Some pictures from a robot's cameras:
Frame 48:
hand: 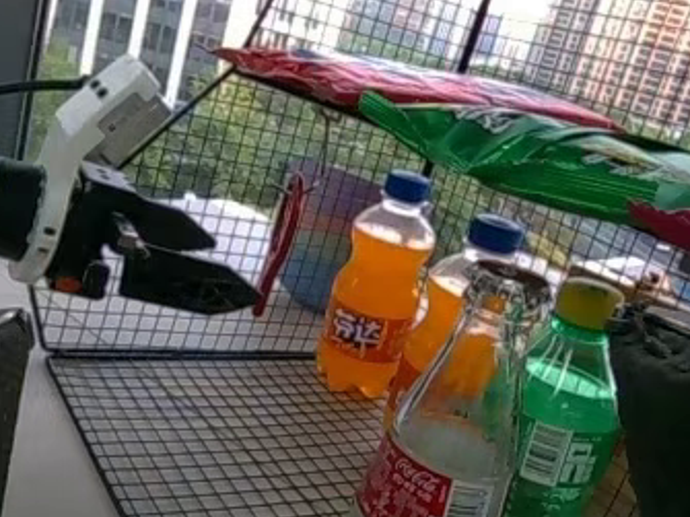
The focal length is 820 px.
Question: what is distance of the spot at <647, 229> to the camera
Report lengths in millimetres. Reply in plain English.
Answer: In this image, the depth of the spot at <647, 229> is roughly 233 millimetres.

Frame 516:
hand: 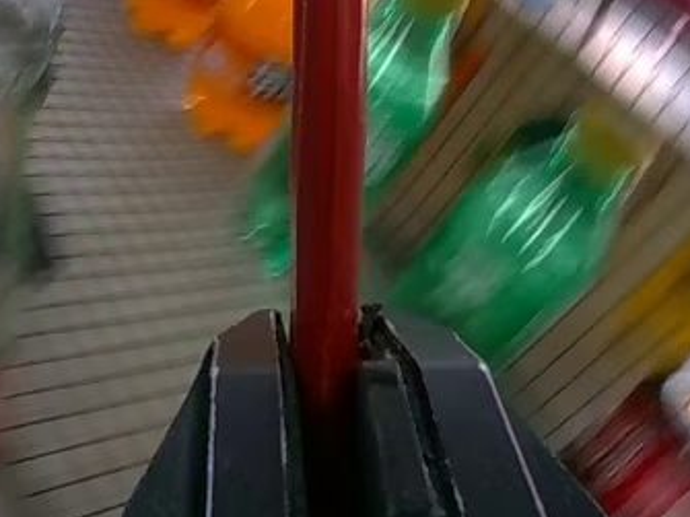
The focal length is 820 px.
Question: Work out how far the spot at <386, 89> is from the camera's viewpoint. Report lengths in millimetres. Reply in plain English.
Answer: The camera's distance to the spot at <386, 89> comes out to 341 millimetres.

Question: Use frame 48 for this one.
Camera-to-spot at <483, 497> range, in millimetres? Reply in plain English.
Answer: The distance between the lens and the spot at <483, 497> is 302 millimetres.

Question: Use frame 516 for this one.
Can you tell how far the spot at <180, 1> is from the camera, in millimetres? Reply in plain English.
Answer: The camera's distance to the spot at <180, 1> comes out to 462 millimetres.

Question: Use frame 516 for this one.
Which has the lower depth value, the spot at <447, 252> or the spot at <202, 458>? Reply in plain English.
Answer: Depth-wise, of the spot at <447, 252> and the spot at <202, 458>, the nearer is the spot at <202, 458>.

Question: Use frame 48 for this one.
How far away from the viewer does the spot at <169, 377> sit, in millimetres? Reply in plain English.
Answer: The spot at <169, 377> has a depth from the camera of 505 millimetres.

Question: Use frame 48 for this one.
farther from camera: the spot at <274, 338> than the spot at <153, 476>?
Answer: Yes.

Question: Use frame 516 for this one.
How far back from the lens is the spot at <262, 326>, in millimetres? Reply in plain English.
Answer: Looking through the camera, the spot at <262, 326> is about 87 millimetres away.

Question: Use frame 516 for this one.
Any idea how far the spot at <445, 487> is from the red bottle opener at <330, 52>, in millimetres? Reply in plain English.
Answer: As the crow flies, the spot at <445, 487> to the red bottle opener at <330, 52> is 40 millimetres.

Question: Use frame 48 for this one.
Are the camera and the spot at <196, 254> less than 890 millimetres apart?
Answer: Yes.

